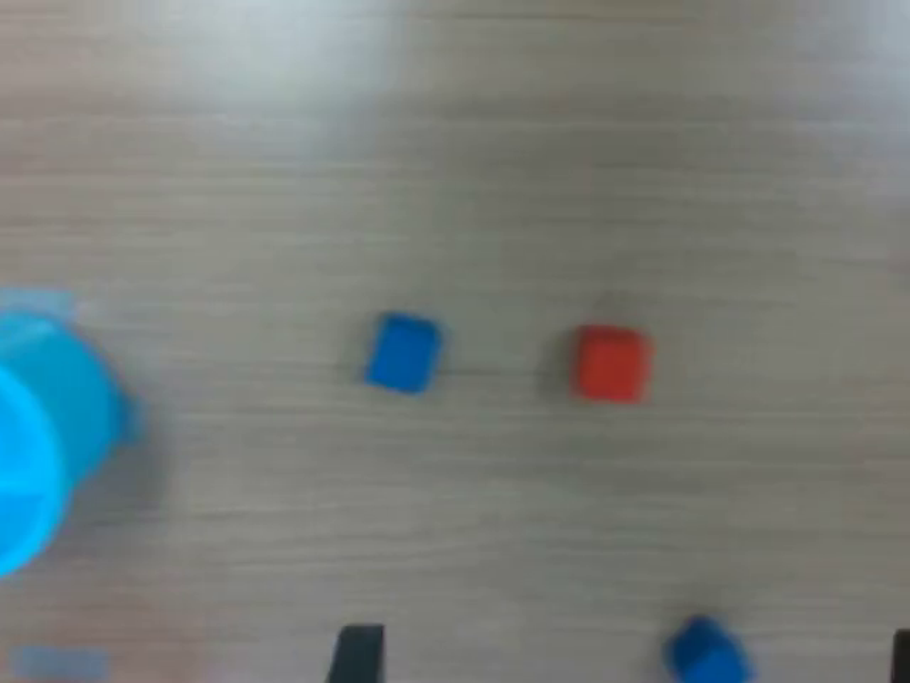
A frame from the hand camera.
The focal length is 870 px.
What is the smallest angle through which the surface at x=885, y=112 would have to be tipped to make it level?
0°
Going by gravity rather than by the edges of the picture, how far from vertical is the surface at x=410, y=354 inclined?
85°
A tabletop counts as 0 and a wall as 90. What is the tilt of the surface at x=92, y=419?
84°
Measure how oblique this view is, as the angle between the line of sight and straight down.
15°
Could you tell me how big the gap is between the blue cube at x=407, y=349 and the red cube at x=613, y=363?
56 mm
